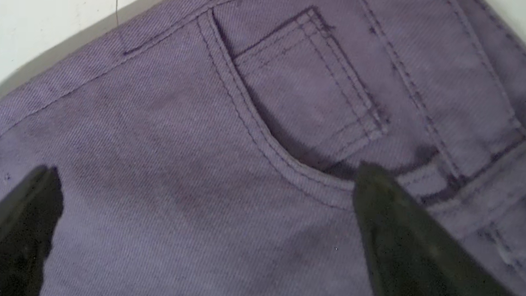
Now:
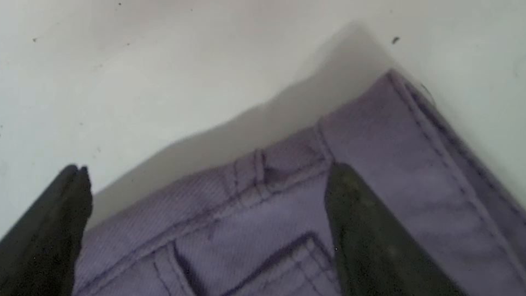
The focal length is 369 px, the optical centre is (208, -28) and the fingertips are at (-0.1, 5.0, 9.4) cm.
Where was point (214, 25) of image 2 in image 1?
out of view
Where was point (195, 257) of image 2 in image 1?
[226, 20]
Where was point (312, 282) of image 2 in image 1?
[310, 38]
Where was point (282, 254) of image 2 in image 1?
[290, 21]
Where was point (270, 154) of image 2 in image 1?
out of view
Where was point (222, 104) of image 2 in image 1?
out of view
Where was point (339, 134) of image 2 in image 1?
out of view
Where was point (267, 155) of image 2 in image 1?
out of view
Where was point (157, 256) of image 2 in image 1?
[200, 18]
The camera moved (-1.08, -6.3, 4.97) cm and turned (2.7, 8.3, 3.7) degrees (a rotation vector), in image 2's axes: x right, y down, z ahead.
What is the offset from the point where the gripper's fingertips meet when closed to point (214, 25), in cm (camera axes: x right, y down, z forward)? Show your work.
In image 1: out of view, so can't triangulate
Depth ≈ 15.3 cm
Right of the camera = (x - centre x) * depth / focal length = (214 - 208) * 15.3 / 369 = 0.2 cm
Down from the camera = (y - centre y) * depth / focal length = (25 - (-28)) * 15.3 / 369 = 2.2 cm
From the fingertips = (right, down, depth) - fingertips = (0.2, 2.2, 15.3) - (-0.1, 5.0, 9.4) = (0.3, -2.8, 5.9) cm
If I closed now, would that point be between the fingertips? no
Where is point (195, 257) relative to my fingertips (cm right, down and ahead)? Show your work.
In image 1: (226, 20)
Lens distortion: small
Without the rotation = (226, 20) rotated by (-2.7, -8.3, -3.7) degrees = (176, 38)
Parallax in y = 38 - 257 = -219 px
Pixels from centre = 38 - (-28) = 66 px
Depth = (focal length * move down - pixels from centre * move ahead) / parallax = (369 * (-6.3) - 66 * 4.97) / (-219) = (-2324.7 - 328.02) / (-219) = -2652.72 / (-219) = 12.1 cm
Right of the camera ≈ -0.4 cm
Down from the camera ≈ 8.8 cm
From the fingertips = (right, down, depth) - fingertips = (-0.4, 8.8, 12.1) - (-0.1, 5.0, 9.4) = (-0.3, 3.8, 2.7) cm
If I closed now, would that point be between the fingertips? no
